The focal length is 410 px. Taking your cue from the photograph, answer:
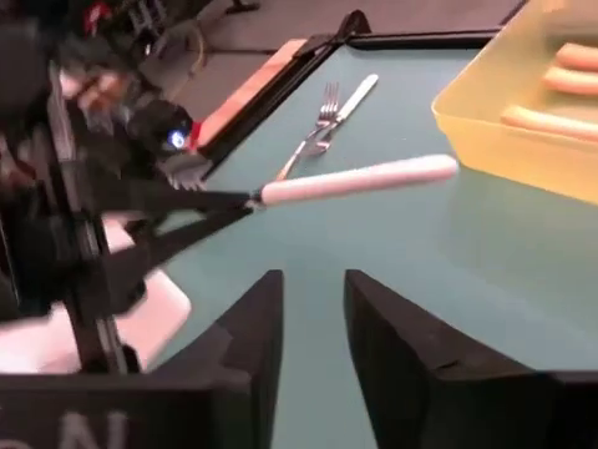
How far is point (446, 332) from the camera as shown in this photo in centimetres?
7.3

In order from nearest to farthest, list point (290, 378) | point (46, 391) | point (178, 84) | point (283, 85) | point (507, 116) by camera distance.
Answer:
point (46, 391), point (290, 378), point (507, 116), point (283, 85), point (178, 84)

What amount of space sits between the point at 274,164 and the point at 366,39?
0.246 meters

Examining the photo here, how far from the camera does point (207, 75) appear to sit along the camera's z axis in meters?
3.524

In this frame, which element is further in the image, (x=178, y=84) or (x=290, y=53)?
(x=178, y=84)

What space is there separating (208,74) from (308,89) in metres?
3.228

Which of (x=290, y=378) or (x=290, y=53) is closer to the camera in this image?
(x=290, y=378)

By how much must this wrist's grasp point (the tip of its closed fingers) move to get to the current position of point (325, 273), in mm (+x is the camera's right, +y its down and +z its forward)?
(18, 28, 266)

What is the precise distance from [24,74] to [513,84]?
0.394m

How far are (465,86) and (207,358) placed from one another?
362mm

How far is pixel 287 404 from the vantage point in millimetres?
311

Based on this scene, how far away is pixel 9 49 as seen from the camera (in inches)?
6.30

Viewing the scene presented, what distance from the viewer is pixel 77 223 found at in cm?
17.0

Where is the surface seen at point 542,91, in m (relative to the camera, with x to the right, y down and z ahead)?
(0.231, -0.126, 0.389)

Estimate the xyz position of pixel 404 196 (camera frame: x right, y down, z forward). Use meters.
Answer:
(0.100, -0.027, 0.389)

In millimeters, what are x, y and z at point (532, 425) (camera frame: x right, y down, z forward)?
(24, 20, 42)

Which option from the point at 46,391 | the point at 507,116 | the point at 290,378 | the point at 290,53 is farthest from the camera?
the point at 290,53

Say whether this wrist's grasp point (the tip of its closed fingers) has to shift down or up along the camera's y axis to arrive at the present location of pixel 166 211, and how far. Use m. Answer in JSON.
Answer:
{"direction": "up", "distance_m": 0.024}

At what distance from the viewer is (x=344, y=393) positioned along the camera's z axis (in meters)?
0.296

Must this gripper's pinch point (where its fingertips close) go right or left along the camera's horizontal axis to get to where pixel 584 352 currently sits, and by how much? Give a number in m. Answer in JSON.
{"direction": "right", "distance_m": 0.163}

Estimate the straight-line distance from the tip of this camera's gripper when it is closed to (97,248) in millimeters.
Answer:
115

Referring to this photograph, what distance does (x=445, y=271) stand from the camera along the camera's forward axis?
1.052ft

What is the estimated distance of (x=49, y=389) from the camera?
0.107ft

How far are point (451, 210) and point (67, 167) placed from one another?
296mm

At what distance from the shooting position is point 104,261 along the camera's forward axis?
0.560 ft

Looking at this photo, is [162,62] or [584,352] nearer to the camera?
[584,352]

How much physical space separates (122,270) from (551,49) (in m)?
0.435
